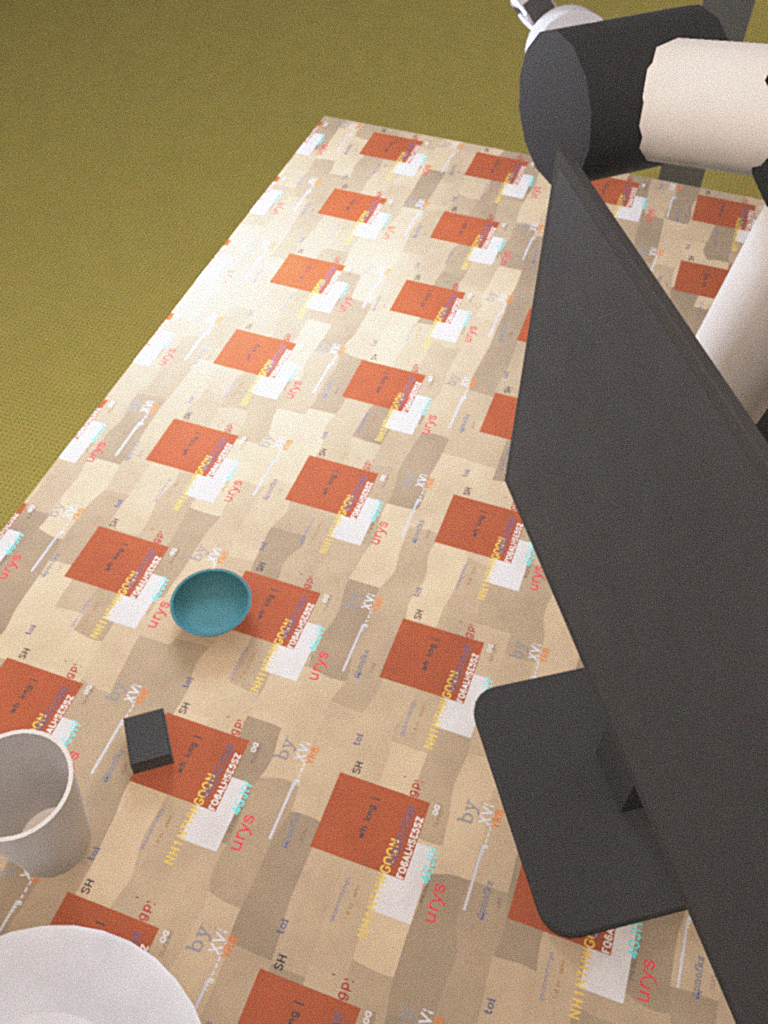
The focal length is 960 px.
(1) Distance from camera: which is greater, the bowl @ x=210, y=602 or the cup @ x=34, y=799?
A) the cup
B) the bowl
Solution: B
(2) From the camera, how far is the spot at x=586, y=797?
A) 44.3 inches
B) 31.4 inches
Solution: B
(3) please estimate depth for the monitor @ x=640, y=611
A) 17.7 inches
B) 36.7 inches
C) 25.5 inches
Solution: C
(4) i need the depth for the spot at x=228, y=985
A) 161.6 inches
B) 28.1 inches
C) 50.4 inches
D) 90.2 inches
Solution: B
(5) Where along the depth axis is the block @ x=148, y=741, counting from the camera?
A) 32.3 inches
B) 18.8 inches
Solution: A
